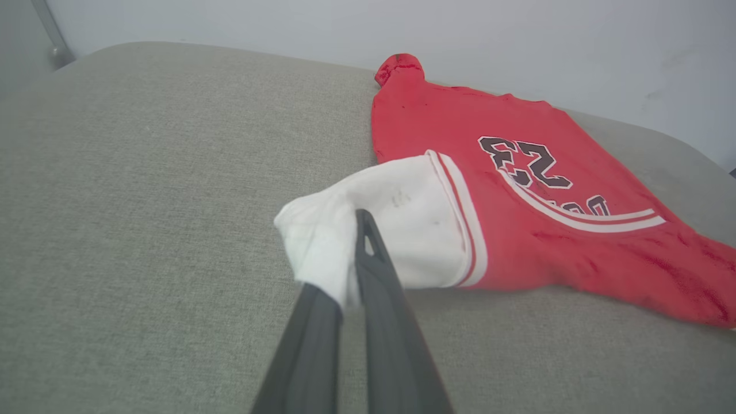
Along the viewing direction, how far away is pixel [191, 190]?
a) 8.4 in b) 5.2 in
a
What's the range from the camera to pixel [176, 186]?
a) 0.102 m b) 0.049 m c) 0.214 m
c
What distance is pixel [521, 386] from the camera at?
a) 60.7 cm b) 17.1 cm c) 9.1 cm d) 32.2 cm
b
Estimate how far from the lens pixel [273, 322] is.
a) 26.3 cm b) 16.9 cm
b
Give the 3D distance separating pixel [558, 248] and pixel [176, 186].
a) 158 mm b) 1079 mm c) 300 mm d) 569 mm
c
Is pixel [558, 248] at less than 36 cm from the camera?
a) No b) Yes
b
